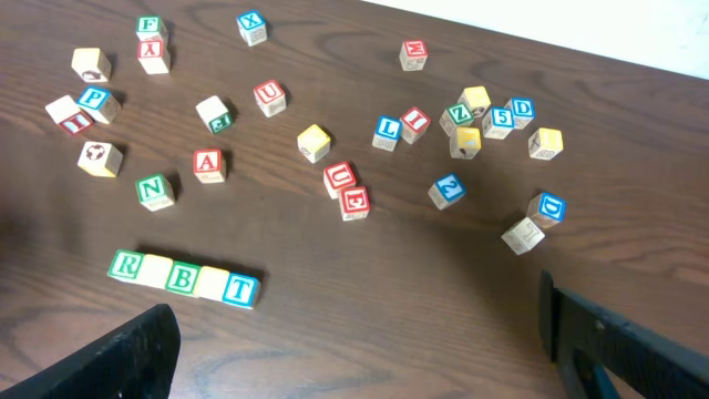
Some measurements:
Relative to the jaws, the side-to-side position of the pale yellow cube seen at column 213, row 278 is 145mm left.
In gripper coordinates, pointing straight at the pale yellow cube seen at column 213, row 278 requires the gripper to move down.
